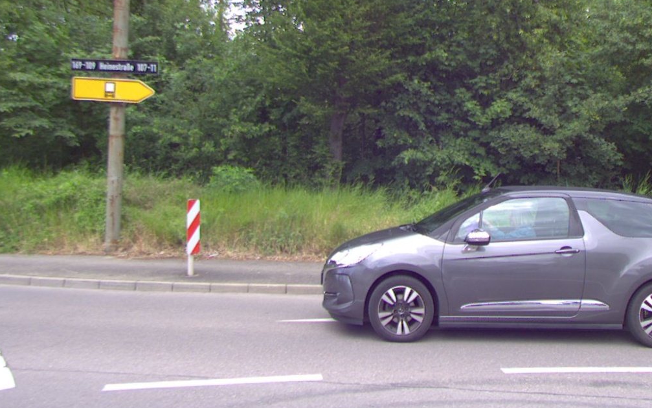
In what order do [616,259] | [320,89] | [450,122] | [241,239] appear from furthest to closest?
[450,122]
[320,89]
[241,239]
[616,259]

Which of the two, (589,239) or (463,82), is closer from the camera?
(589,239)

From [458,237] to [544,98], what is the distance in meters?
8.12

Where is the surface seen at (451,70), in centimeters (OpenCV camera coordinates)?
(308, -313, 1535)

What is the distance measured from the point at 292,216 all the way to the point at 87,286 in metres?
3.55

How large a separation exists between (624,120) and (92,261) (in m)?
12.0

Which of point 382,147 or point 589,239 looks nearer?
point 589,239

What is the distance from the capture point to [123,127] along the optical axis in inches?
642

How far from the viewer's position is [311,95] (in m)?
16.7

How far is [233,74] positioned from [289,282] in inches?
336

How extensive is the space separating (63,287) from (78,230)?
9.58ft

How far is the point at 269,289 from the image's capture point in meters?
8.66

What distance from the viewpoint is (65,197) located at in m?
12.0

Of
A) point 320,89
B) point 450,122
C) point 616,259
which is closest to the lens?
point 616,259

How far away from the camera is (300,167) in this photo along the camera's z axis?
634 inches

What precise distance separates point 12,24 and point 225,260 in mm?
10342

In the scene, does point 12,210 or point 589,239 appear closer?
point 589,239

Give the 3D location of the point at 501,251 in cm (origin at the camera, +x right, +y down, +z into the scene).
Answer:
(165, 43, 590)

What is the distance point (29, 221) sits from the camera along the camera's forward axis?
12.1 meters

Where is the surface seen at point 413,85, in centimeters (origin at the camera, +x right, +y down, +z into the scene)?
(195, -253, 1400)

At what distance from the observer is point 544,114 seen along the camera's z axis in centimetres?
1287

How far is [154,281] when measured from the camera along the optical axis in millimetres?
8853

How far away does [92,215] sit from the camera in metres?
11.7
